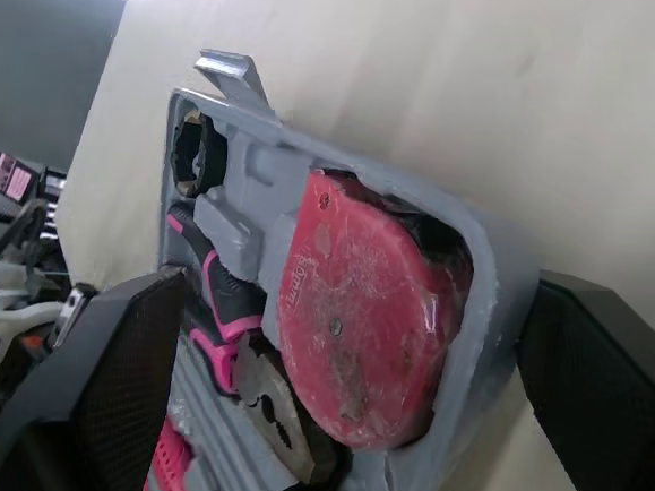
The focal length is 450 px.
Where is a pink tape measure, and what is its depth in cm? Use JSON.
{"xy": [362, 306], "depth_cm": 9.9}
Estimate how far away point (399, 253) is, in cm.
8.9
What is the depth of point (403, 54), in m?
0.163
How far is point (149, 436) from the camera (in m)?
0.077
